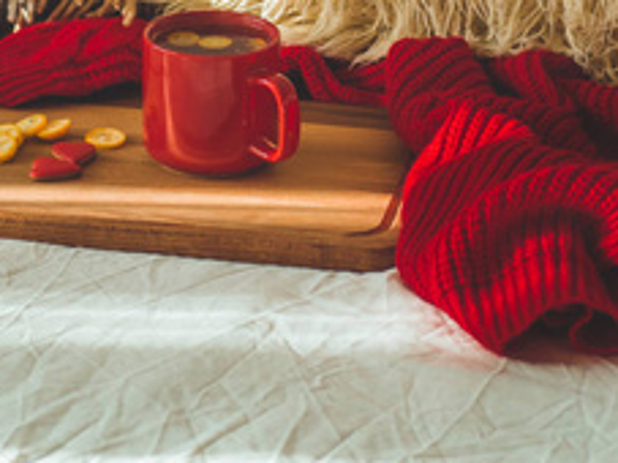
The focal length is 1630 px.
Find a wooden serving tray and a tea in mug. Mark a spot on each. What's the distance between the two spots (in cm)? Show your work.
Wooden serving tray: pixel (126, 186), depth ~ 101.2 cm
Tea in mug: pixel (210, 42), depth ~ 103.4 cm
Difference across the image ~ 10.4 cm
Depth difference = 103.4 - 101.2 = 2.2 cm
Total distance = sqrt(difference across the image**2 + depth difference**2) = sqrt(10.4**2 + 2.2**2) = 10.6 cm
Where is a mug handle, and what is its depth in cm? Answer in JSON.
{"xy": [284, 118], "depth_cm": 99.8}
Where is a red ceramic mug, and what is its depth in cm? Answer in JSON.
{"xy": [216, 93], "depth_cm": 99.5}
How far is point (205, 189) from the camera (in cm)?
100.8
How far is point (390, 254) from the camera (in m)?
0.962
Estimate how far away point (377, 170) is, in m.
1.041
